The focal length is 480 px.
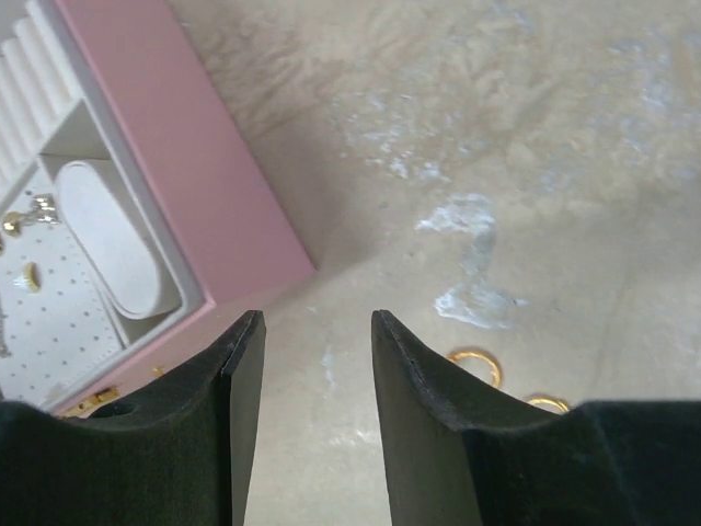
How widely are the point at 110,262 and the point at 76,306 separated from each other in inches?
1.68

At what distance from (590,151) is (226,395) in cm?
16.3

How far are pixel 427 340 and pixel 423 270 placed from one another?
0.033 meters

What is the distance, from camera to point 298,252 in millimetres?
234

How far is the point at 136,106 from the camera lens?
0.185 metres

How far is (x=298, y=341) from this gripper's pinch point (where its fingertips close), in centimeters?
10.6

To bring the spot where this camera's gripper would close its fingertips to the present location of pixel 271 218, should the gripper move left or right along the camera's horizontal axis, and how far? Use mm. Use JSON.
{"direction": "left", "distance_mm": 28}

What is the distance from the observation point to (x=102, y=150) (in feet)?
0.701

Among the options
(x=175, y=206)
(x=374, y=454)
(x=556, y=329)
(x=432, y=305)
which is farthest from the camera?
(x=374, y=454)

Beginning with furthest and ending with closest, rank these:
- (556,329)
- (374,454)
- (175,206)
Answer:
(374,454) → (556,329) → (175,206)

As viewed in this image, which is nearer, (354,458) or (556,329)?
(556,329)

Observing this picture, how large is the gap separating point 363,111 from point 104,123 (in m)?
0.109

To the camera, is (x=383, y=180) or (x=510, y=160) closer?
(x=510, y=160)

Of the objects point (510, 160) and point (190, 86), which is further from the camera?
point (190, 86)

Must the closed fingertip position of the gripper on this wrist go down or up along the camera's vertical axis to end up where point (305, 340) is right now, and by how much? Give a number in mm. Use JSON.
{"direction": "down", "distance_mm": 23}

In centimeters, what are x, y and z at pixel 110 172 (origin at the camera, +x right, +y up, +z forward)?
(-9.3, 3.5, 17.9)

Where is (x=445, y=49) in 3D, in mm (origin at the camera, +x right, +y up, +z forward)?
(39, 88, 200)

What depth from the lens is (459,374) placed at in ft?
0.308

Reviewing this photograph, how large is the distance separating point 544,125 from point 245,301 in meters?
0.138

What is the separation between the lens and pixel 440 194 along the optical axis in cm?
20.9

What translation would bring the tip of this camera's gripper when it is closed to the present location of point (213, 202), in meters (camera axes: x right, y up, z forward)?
(-0.047, 0.043, 0.048)

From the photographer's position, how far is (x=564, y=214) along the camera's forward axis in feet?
0.623

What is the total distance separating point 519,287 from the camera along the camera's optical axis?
201 mm

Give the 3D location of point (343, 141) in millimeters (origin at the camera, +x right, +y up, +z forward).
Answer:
(-4, 57, 224)

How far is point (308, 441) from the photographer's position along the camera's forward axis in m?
0.257

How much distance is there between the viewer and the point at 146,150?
17.7 cm

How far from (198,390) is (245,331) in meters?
0.037
